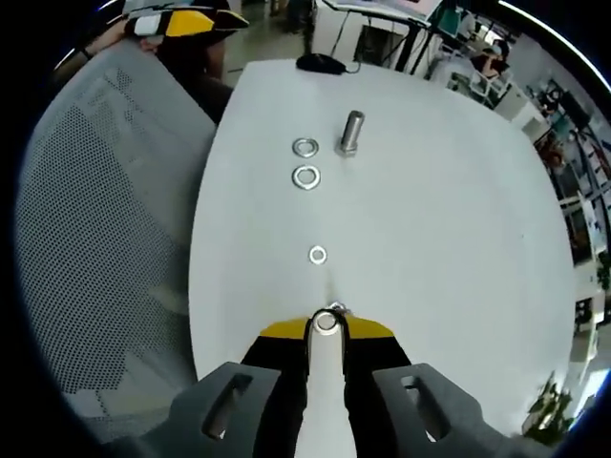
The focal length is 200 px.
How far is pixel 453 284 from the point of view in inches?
8.61

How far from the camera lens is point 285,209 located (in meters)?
0.23

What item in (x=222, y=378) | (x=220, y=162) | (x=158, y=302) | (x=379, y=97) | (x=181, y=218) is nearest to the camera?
(x=222, y=378)

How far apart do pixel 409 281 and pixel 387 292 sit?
3.2cm

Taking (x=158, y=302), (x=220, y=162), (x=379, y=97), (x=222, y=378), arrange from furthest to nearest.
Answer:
(x=379, y=97) → (x=220, y=162) → (x=158, y=302) → (x=222, y=378)

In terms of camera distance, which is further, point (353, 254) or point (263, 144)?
point (263, 144)

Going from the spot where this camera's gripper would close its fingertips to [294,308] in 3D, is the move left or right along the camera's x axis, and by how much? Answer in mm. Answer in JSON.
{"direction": "left", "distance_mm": 36}

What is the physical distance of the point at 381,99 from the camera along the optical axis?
33.2 centimetres

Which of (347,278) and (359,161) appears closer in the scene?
(347,278)

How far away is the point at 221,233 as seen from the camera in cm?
21.2

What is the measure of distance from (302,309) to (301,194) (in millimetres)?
132

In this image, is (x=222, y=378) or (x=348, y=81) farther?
(x=348, y=81)

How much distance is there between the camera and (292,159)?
0.838 ft

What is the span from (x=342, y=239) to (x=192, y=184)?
219 mm

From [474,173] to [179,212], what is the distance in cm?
49.9

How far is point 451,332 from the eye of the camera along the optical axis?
0.20m

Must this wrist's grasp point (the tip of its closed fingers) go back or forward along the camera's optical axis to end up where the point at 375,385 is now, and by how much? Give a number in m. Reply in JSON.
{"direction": "back", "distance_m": 0.081}

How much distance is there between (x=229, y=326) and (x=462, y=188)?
1.286 feet

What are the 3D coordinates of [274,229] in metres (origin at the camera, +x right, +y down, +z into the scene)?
(-0.049, 0.002, 0.220)

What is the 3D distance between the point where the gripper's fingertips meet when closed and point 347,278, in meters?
0.09

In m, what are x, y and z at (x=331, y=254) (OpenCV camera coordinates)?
(0.014, 0.028, 0.217)

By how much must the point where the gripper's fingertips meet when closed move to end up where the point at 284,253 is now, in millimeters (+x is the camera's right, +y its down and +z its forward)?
(-47, -28, 85)

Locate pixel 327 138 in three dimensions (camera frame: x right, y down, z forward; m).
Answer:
(0.013, -0.130, 0.274)

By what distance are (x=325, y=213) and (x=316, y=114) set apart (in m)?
0.18

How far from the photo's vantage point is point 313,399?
0.16 metres

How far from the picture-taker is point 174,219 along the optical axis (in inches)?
8.23

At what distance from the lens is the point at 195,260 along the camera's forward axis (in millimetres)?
198
